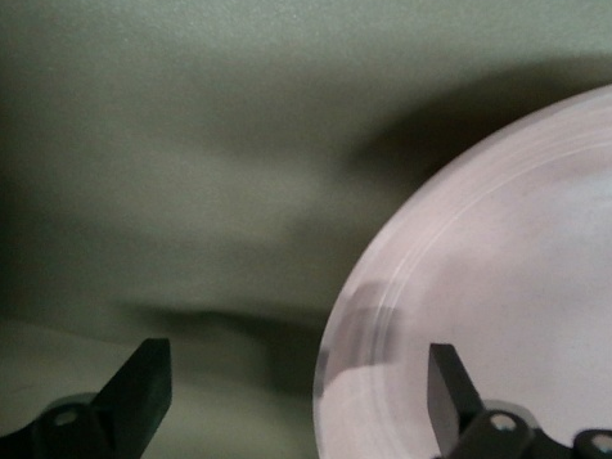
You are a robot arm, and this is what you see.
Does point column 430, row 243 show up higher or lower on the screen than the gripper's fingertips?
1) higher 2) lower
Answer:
1
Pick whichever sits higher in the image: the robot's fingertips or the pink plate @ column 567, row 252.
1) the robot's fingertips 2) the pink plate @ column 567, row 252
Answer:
2
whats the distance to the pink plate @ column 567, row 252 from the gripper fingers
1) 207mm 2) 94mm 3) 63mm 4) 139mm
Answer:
2
